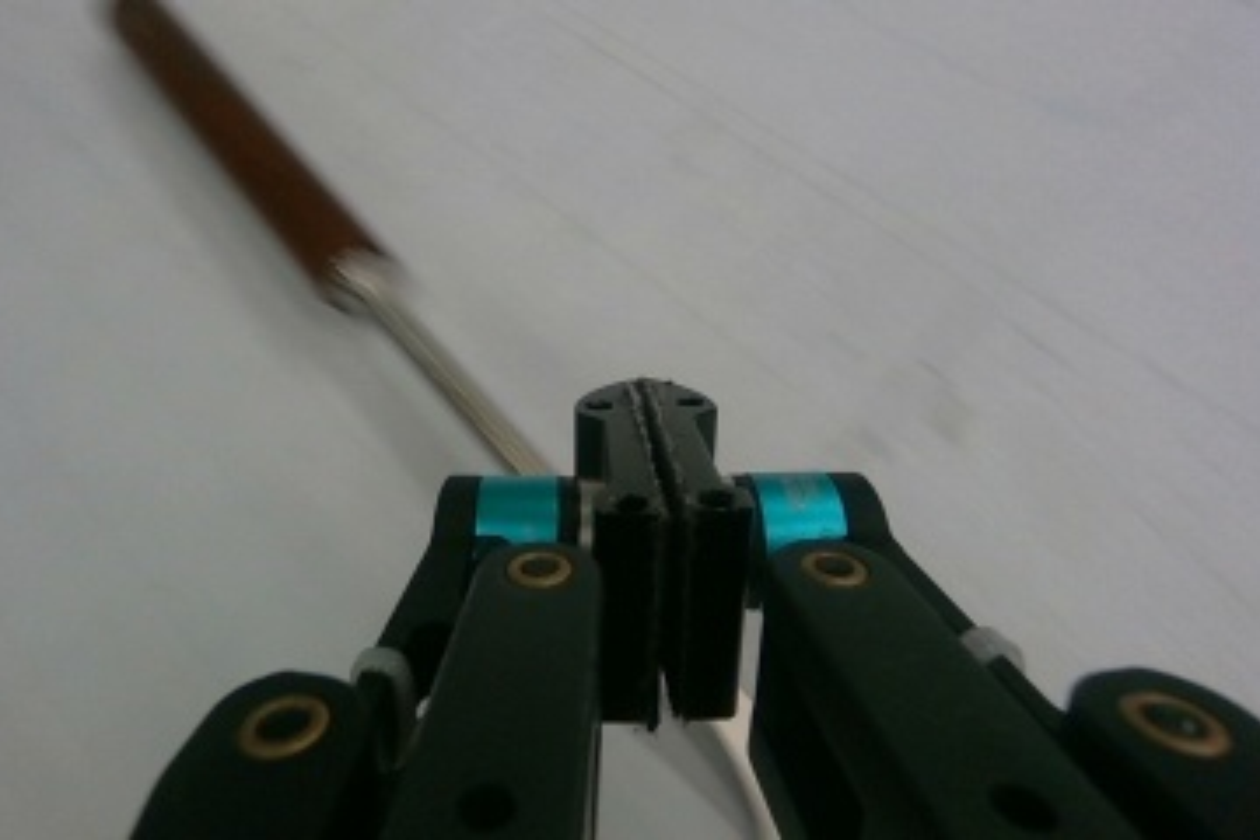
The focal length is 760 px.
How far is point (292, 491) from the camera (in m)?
0.155
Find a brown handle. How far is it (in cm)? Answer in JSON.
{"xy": [320, 232], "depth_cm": 17.8}
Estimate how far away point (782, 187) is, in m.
0.187
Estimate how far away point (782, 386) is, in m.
0.163
